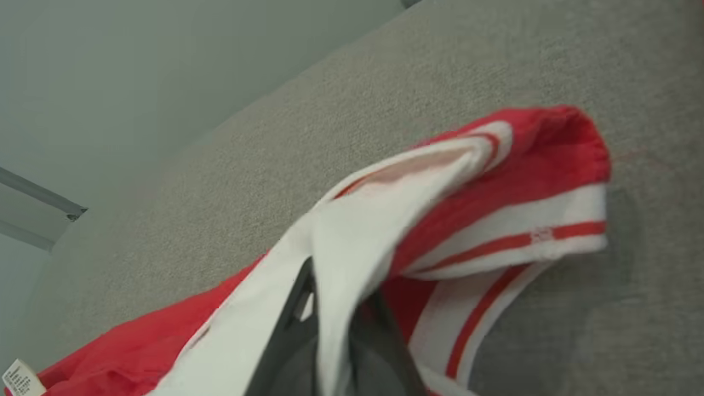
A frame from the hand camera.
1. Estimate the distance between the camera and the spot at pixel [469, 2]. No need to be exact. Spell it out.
twenty-two centimetres
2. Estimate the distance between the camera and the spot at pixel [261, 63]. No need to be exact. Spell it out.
sixty-four centimetres
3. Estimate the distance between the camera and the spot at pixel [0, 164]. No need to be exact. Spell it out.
seventy-two centimetres
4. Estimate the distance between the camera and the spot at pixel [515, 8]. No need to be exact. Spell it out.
twenty centimetres
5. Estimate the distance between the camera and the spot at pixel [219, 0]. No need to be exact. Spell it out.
fifty-six centimetres
